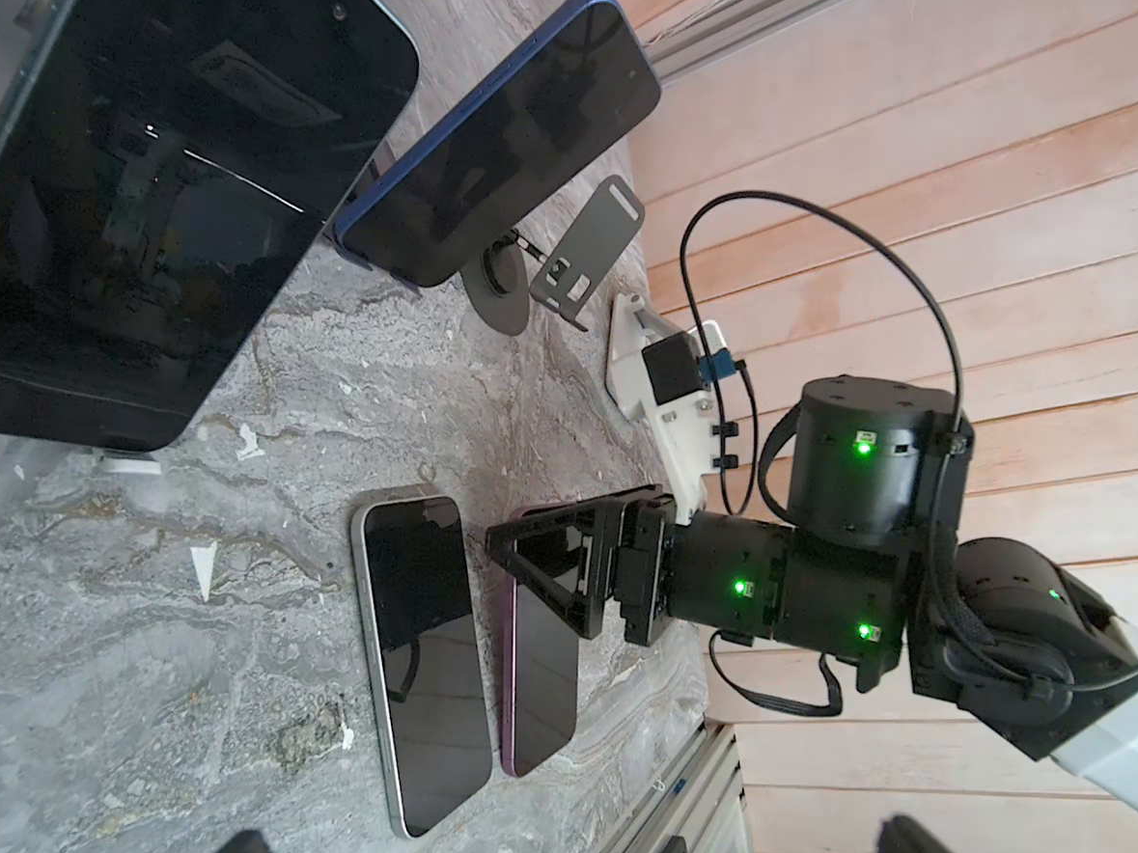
Q1. Camera-to-blue phone at (569, 93) range? A rough figure will do. Say it as you would aloud.
A1. twenty-six centimetres

Q2. What distance is the purple phone at (537, 640) from the camera at? A rough figure will do. Say it as you would aloud.
A2. forty-one centimetres

Q3. What's the end-to-end length of the blue phone at (569, 93)? A rough figure will do. Say it as you would aloud.
A3. fourteen centimetres

